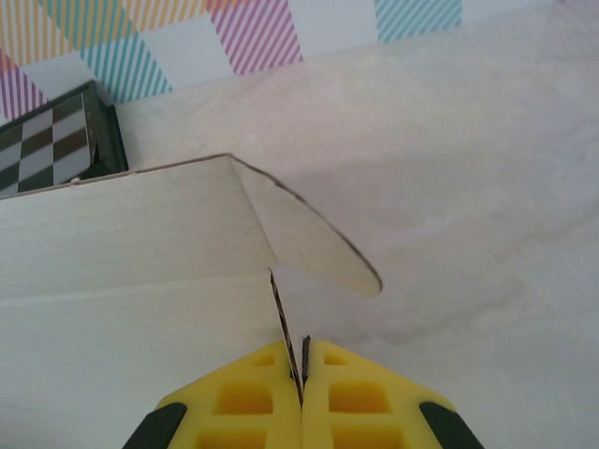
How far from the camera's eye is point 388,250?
263 mm

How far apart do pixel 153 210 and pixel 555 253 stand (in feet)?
0.814

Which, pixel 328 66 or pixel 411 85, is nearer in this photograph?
pixel 411 85

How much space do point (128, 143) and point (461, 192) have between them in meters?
0.366

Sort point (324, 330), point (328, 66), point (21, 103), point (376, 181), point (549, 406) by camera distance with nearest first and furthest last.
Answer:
1. point (549, 406)
2. point (324, 330)
3. point (376, 181)
4. point (328, 66)
5. point (21, 103)

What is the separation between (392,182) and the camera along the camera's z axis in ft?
0.974

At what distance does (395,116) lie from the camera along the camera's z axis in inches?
13.38

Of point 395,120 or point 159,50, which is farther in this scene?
point 159,50

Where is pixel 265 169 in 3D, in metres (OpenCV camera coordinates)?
(-0.028, -0.053, 0.345)

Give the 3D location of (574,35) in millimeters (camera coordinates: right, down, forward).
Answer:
(259, -177, 338)

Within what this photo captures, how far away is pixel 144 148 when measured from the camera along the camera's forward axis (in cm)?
41.9

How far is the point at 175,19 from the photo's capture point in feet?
1.322

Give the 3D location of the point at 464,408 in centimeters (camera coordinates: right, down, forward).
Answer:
(9.2, 9.9, 19.7)

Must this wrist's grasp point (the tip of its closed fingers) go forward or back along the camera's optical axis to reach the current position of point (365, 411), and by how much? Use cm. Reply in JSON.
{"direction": "back", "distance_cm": 2.2}

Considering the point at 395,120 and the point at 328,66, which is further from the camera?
the point at 328,66

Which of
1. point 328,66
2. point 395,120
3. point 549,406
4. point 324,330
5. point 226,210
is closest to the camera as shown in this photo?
point 226,210

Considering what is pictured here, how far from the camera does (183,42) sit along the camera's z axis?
16.69 inches

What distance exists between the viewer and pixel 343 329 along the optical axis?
239mm

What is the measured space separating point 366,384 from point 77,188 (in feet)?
0.238

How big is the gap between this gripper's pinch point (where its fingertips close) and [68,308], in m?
0.066

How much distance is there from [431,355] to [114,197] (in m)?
0.200

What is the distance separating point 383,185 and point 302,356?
23.7 centimetres

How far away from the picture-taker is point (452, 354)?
0.214 m

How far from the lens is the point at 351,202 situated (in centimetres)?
29.7

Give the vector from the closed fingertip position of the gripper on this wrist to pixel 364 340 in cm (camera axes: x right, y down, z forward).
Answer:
(4.2, 3.8, 13.9)

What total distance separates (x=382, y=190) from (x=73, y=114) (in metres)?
0.367

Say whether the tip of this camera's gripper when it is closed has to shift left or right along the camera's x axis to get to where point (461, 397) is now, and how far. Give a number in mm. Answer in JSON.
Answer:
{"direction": "right", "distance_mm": 90}
